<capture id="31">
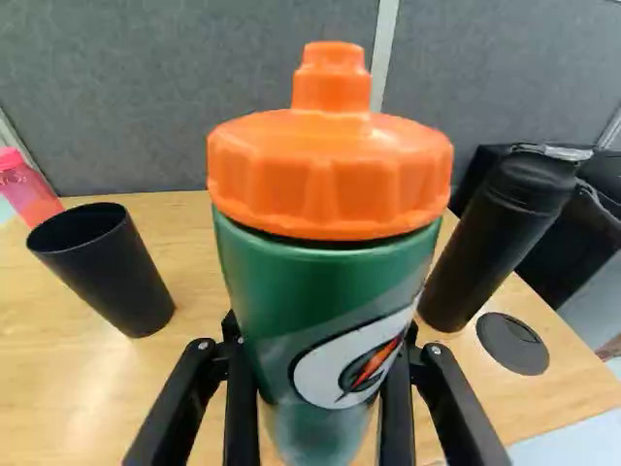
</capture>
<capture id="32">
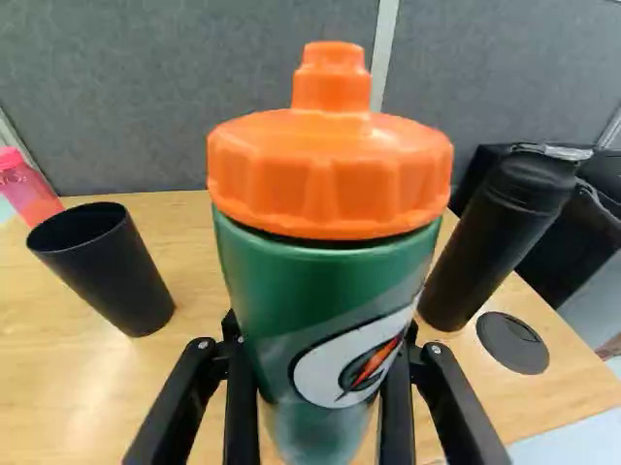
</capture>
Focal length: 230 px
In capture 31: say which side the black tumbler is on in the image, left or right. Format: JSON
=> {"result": "left"}
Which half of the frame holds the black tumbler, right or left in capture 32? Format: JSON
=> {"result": "left"}
